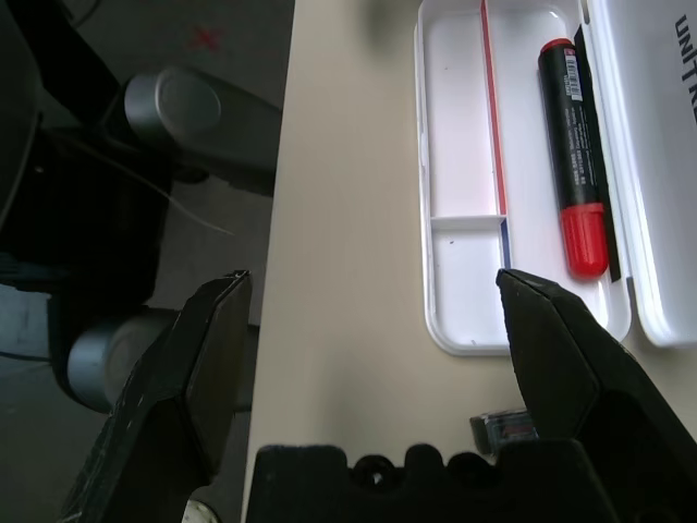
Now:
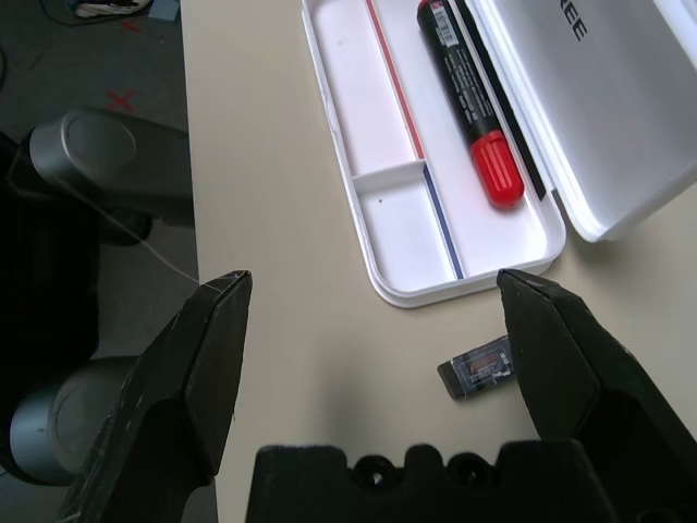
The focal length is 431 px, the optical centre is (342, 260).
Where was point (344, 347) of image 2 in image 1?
[387, 376]
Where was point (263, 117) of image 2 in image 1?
[354, 131]
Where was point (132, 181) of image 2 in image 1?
[210, 145]
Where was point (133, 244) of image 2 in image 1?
[192, 185]
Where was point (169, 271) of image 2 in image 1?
[220, 218]
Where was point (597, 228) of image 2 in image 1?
[665, 331]
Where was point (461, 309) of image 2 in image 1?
[506, 369]
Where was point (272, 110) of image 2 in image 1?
[365, 126]
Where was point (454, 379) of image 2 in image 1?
[484, 438]
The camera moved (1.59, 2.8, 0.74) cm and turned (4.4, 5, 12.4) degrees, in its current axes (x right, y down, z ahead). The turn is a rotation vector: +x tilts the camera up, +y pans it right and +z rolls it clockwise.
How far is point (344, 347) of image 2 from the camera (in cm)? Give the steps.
In image 1: (387, 376)
Lens distortion: small
Without the rotation = (387, 376) rotated by (-4.4, -5, -12.4) degrees = (378, 402)
Shift in y = 402 - 347 = 55 px
Pixels from centre = 402 - 260 = 142 px
Depth = (focal length * move down - pixels from centre * move ahead) / shift = (431 * 2.8 - 142 * 0.74) / 55 = (1206.8 - 105.08) / 55 = 1101.72 / 55 = 20.0 cm
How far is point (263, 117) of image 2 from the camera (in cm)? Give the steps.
In image 1: (354, 131)
Lens distortion: small
Without the rotation = (354, 131) rotated by (-4.4, -5, -12.4) degrees = (293, 170)
Shift in y = 170 - 117 = 53 px
Pixels from centre = 170 - 260 = -90 px
Depth = (focal length * move down - pixels from centre * move ahead) / shift = (431 * 2.8 - (-90) * 0.74) / 53 = (1206.8 - (-66.6)) / 53 = 1273.4 / 53 = 24.0 cm
